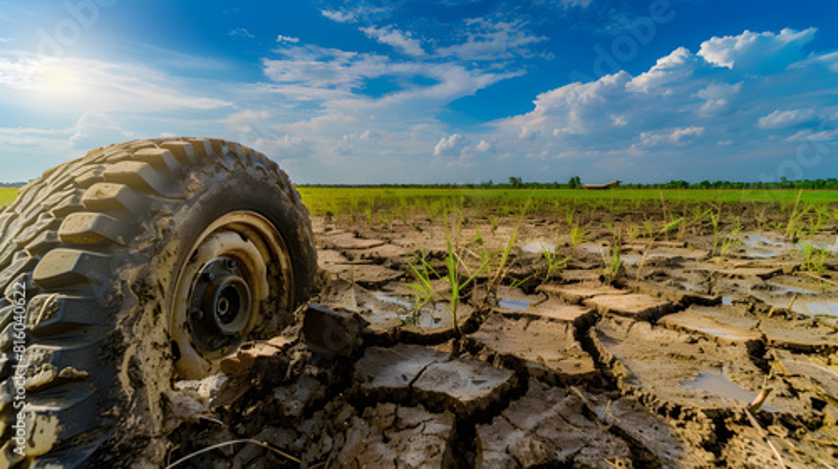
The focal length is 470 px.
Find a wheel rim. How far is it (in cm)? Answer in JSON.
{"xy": [228, 290], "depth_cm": 101.7}
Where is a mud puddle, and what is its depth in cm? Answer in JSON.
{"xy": [724, 387], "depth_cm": 108.9}
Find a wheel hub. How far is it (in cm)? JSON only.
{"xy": [220, 304], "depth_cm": 98.5}
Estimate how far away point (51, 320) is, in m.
0.652
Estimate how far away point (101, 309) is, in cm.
67.8
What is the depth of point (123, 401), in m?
0.671
